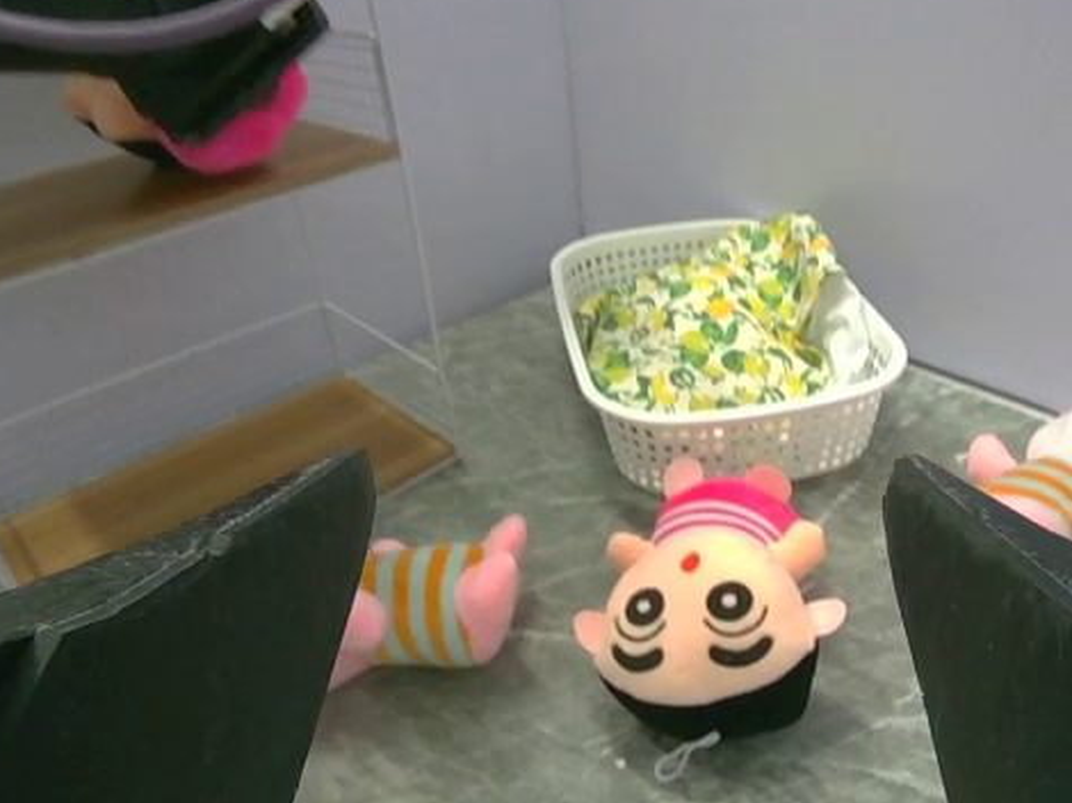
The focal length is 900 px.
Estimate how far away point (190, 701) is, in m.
0.094
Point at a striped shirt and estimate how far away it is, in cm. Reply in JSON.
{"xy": [416, 578], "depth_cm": 49.0}
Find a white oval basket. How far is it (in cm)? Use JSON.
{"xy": [815, 434], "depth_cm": 62.4}
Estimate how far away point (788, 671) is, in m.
0.429
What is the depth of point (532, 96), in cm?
96.2
